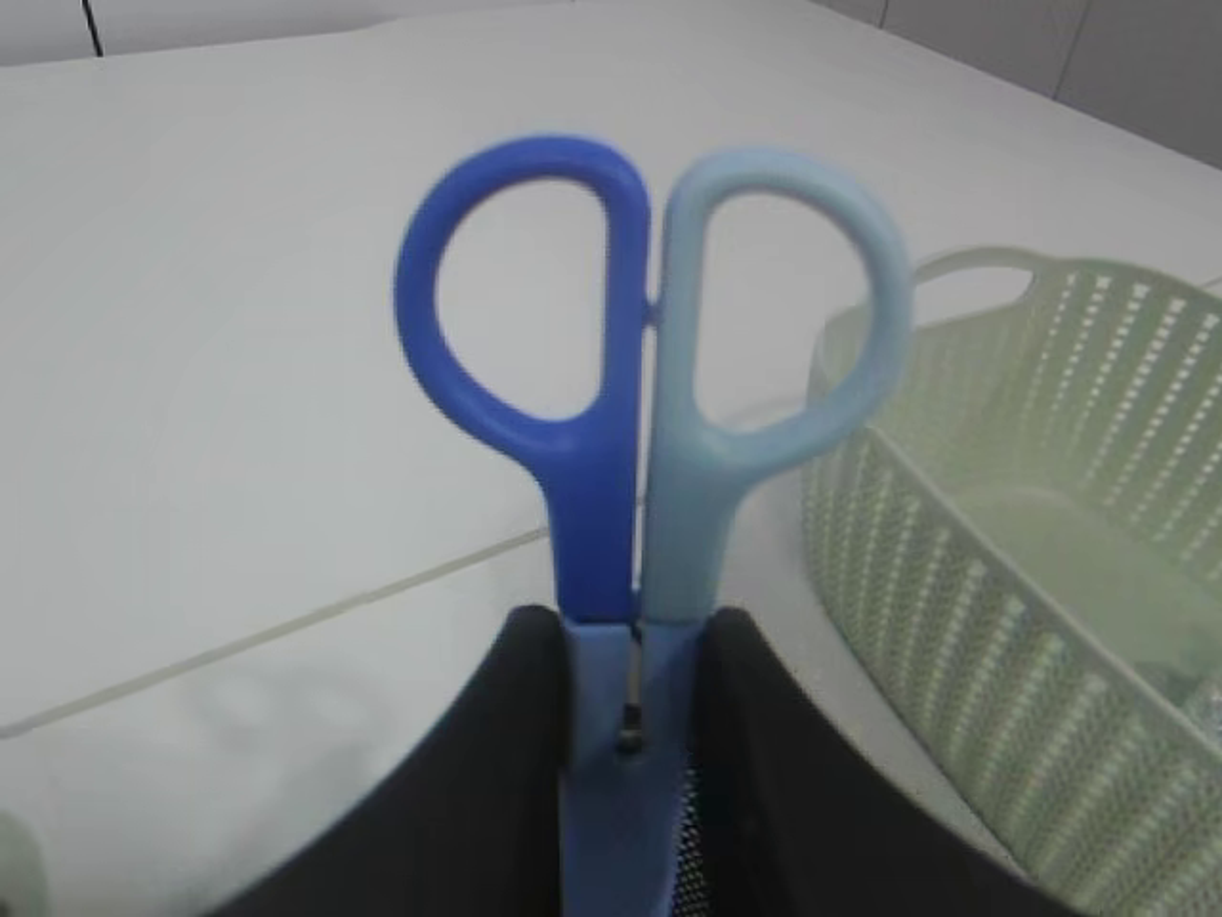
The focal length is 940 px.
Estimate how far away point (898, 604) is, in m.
0.26
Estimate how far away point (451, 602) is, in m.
0.31
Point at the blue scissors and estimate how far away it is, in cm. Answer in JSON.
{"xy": [631, 640], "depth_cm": 10.9}
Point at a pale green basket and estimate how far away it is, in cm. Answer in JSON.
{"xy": [1016, 533], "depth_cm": 34.8}
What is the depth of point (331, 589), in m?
0.31
